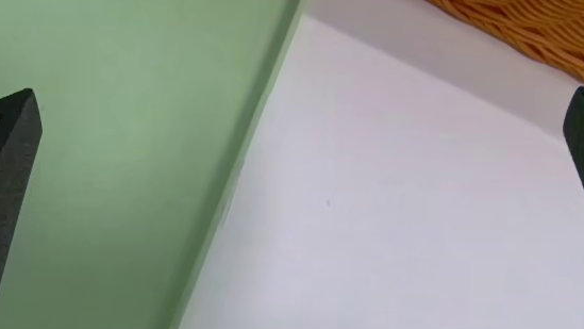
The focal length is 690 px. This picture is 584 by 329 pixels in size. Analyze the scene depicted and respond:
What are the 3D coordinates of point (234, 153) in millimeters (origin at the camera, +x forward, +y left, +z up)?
(281, 24, 4)

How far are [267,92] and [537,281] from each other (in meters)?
0.144

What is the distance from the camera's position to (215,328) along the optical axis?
0.252 meters

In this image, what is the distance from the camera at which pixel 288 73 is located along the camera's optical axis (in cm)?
30.8

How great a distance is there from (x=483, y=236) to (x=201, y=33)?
0.151 meters

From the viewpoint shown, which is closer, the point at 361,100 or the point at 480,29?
the point at 361,100

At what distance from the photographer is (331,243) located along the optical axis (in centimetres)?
28.2

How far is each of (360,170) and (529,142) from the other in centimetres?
9.4

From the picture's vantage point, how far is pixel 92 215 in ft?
0.821

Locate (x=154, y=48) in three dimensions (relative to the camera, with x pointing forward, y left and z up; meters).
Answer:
(0.286, 0.058, 0.049)

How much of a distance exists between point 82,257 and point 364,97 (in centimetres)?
14.5

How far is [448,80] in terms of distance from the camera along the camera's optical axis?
1.108 ft

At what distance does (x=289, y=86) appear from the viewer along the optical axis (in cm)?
30.5

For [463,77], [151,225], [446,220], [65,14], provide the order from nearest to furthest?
[151,225] < [65,14] < [446,220] < [463,77]

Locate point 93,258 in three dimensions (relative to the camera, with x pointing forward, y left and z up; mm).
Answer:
(245, 72, -34)

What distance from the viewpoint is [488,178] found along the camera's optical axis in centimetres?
32.3

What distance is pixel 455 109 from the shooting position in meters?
0.333

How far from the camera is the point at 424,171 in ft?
1.022

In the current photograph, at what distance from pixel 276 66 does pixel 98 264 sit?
0.360 feet

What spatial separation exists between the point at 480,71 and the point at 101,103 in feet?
0.613

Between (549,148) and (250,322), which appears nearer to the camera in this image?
(250,322)

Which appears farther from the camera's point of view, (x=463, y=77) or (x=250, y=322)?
(x=463, y=77)

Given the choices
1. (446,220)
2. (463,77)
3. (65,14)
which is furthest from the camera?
(463,77)
